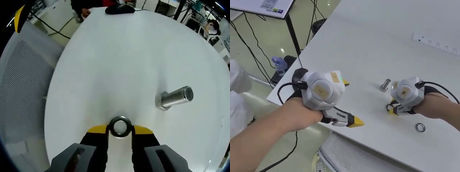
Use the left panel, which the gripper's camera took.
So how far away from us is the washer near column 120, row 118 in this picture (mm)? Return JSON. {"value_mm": 118}
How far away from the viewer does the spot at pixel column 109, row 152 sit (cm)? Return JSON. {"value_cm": 10.2}
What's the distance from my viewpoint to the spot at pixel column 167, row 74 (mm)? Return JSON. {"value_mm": 139}
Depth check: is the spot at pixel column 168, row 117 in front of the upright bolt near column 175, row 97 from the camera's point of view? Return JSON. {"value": false}
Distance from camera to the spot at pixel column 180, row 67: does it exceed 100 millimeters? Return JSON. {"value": true}
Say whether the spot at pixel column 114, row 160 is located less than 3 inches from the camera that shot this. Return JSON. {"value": false}
